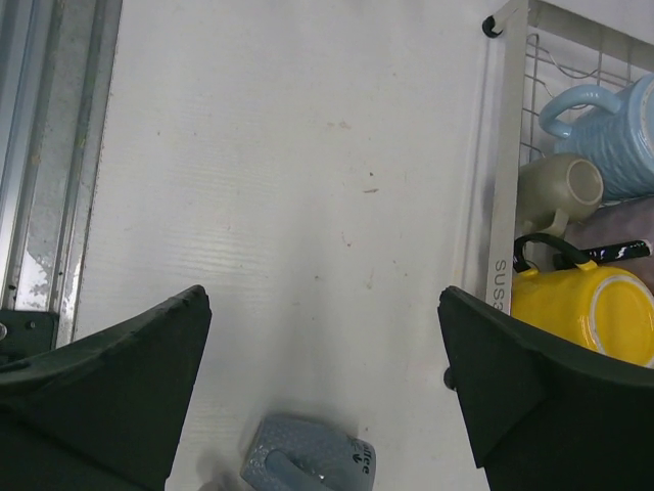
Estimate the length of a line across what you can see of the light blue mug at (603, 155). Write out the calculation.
Physical size ≈ 10.4 cm
Opposite edges: (594, 84), (609, 199)
Size in pixels = √((609 − 594)² + (199 − 84)²) = 116 px
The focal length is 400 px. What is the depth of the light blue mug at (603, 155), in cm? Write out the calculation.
Distance from the camera = focal length × physical size / size in pixels = 400 × 10.4 / 116 = 35.9 cm
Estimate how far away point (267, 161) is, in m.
0.352
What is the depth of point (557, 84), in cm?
46.1
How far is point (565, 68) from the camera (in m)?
0.466
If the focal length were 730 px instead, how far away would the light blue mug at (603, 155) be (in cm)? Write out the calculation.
Distance from the camera = focal length × physical size / size in pixels = 730 × 10.4 / 116 = 65.4 cm
